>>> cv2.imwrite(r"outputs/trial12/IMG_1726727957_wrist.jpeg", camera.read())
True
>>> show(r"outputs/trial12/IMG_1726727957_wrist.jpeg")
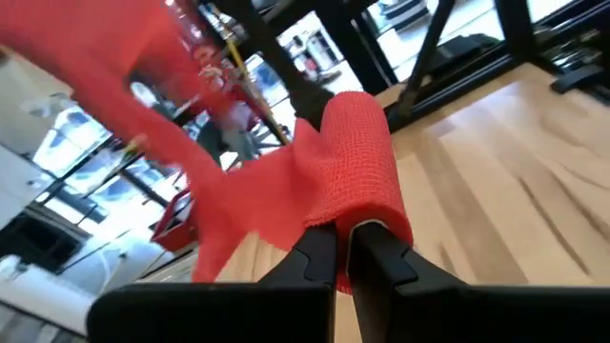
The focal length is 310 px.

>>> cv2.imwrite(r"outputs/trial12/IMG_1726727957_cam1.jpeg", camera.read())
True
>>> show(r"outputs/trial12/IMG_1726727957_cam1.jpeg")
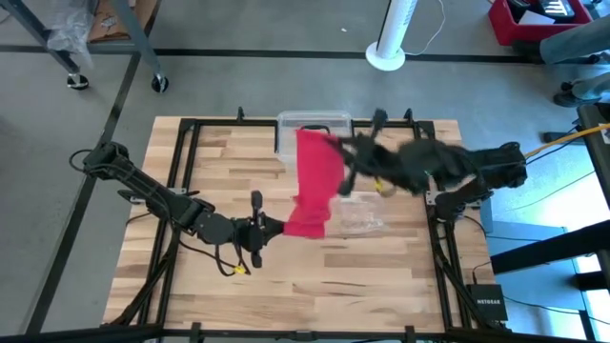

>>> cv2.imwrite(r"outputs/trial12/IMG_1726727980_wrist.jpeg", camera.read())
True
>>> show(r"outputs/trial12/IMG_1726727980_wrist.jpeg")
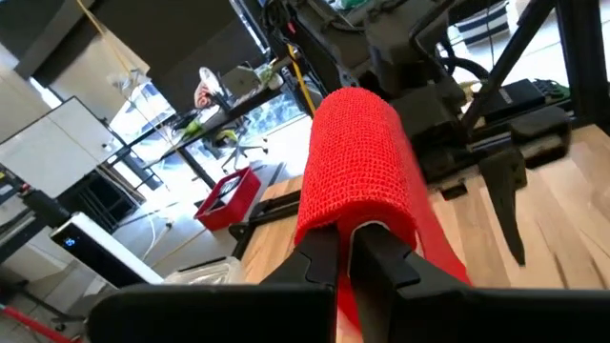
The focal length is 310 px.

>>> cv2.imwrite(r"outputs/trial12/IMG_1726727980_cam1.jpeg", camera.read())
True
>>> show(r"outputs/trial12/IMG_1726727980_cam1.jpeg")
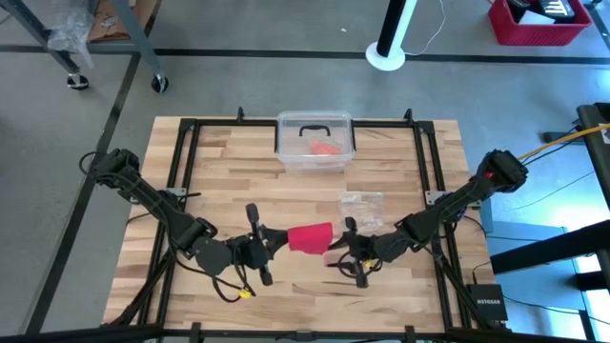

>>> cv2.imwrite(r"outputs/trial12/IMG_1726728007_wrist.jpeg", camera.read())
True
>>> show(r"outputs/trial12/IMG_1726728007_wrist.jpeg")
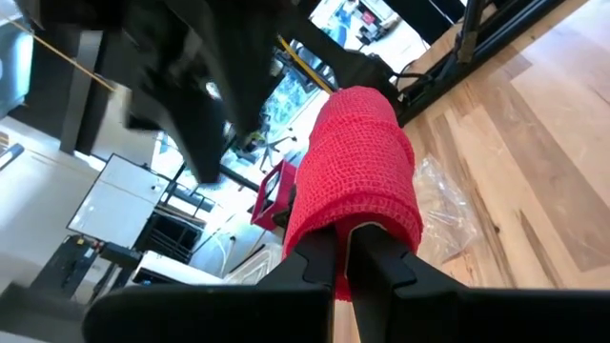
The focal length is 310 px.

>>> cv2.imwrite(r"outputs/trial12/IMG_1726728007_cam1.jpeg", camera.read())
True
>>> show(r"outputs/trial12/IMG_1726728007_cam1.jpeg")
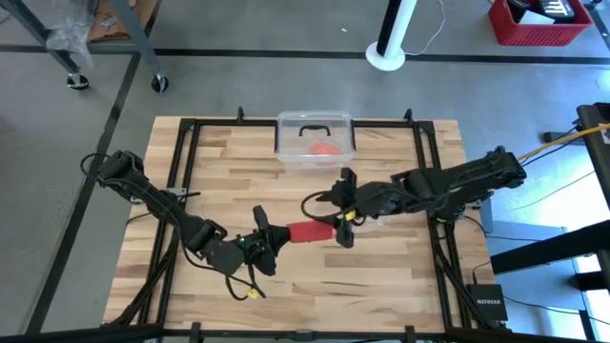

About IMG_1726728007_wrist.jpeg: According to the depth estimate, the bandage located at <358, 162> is ten centimetres from the camera.
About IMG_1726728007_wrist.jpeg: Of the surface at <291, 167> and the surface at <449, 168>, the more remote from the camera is the surface at <291, 167>.
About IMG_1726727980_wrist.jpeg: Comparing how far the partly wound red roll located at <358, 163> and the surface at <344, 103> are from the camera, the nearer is the partly wound red roll located at <358, 163>.
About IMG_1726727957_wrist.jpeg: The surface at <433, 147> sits fifty-two centimetres from the camera.
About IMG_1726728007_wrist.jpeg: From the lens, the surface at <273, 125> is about three hundred fifty-eight centimetres away.
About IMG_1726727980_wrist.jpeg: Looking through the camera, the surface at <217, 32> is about three hundred twelve centimetres away.
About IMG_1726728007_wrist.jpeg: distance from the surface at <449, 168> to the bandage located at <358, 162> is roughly forty centimetres
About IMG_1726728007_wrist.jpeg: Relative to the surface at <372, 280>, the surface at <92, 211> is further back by three hundred fifty-eight centimetres.
